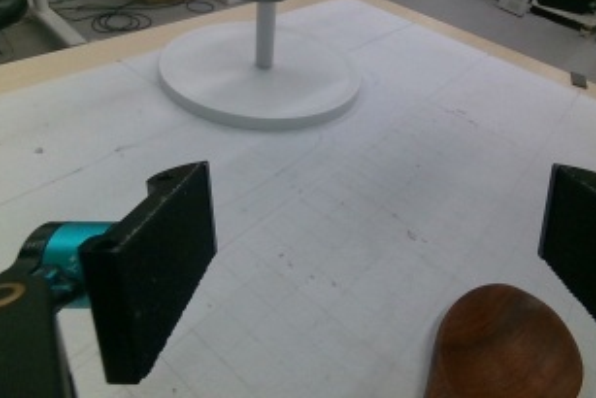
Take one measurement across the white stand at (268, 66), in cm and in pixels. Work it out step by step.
Real size ≈ 20.1 cm
Edges: (160, 66), (354, 66)
Apparent size = 354 - 160 = 194 px
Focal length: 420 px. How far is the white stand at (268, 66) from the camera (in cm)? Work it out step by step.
Distance from the camera = focal length * real size / apparent size = 420 * 20.1 / 194 = 43.5 cm
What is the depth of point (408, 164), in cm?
37.1
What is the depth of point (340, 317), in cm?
24.8
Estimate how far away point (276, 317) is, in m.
0.242
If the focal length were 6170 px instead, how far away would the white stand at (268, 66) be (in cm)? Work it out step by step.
Distance from the camera = focal length * real size / apparent size = 6170 * 20.1 / 194 = 639.3 cm
